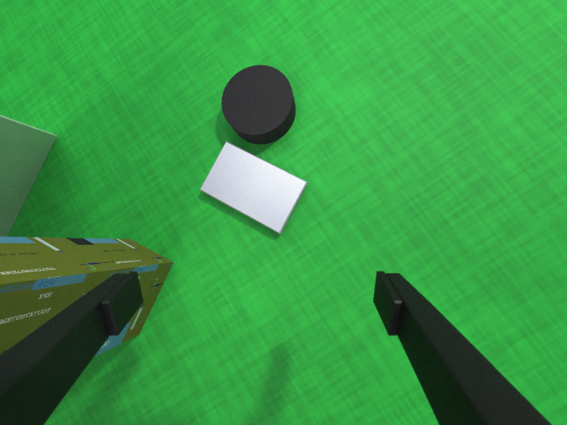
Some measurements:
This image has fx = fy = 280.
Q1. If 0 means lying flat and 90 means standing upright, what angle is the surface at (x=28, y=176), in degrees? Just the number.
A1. 66

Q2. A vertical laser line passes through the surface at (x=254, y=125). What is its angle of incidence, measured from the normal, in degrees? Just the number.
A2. 0

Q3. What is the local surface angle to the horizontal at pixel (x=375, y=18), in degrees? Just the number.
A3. 0

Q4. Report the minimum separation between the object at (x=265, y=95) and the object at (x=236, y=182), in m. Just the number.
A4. 0.007

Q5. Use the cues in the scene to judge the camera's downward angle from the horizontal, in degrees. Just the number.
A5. 79

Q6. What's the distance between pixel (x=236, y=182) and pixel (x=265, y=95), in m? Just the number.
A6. 0.058

